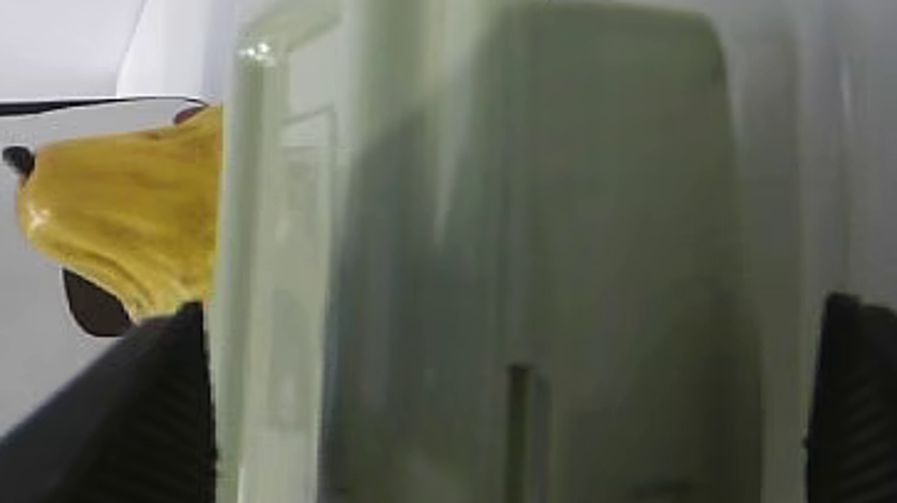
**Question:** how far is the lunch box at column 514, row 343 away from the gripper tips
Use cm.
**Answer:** 1.4 centimetres

